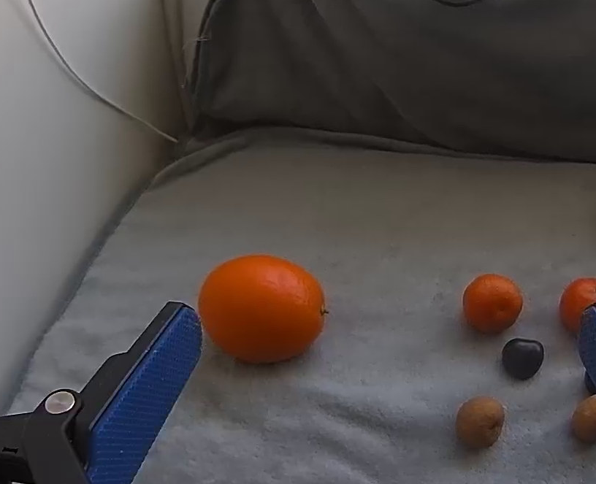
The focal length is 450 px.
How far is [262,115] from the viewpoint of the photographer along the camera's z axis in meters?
0.441

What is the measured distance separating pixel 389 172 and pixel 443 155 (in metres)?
0.061

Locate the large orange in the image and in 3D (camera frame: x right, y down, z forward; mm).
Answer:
[261,307], at (-20, 35, 240)

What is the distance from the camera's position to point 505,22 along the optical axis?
301mm

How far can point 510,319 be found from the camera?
24.4 centimetres

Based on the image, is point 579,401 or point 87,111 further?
point 87,111

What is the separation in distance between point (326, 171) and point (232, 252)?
12.5 cm

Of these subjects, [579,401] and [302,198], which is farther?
[302,198]

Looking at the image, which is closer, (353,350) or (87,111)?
(353,350)

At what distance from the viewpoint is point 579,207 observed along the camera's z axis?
32.8 cm

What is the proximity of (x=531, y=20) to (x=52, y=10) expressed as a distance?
1.256 ft

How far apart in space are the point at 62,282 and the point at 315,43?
0.306 metres

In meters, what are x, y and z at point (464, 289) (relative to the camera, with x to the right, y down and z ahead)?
(0.110, 0.034, 0.287)

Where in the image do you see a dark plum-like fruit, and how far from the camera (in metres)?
[522, 358], 0.224 metres

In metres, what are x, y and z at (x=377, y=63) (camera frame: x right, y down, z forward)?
(0.068, -0.158, 0.373)

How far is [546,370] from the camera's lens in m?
0.227

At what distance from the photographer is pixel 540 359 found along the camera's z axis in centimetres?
22.2

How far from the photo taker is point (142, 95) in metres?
0.413

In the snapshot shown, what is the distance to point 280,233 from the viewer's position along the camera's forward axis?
353 millimetres
